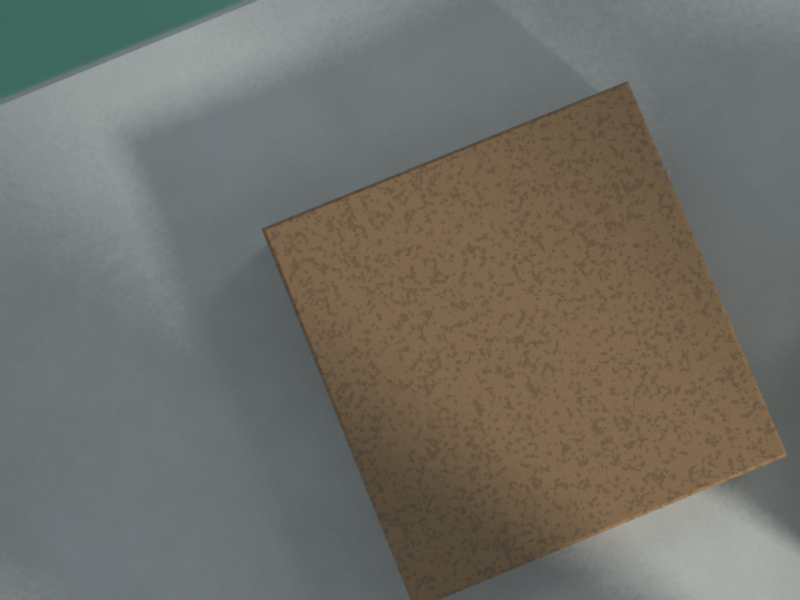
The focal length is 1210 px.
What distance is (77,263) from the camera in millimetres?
292

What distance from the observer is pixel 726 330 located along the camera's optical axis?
0.883ft

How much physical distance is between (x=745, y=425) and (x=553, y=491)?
45mm

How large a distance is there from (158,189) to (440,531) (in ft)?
0.35

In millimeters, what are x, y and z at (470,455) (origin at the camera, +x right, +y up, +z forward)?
(16, -34, 267)

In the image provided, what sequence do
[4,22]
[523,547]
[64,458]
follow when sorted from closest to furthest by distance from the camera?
[523,547]
[64,458]
[4,22]

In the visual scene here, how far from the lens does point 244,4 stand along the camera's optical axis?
29.7 cm

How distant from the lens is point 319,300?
269mm

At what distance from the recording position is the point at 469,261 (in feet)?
0.89

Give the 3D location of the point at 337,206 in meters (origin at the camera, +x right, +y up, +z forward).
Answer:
(-0.014, 0.021, 0.271)

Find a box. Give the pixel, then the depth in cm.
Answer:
(522,344), 26.9 cm

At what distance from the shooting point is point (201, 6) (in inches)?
49.22

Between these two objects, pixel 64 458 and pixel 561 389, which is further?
pixel 64 458

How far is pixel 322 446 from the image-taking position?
289mm

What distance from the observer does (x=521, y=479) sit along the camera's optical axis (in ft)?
0.88

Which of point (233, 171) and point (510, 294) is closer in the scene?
point (510, 294)

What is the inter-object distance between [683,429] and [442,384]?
5.4cm

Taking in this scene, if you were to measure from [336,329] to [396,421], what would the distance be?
24 millimetres
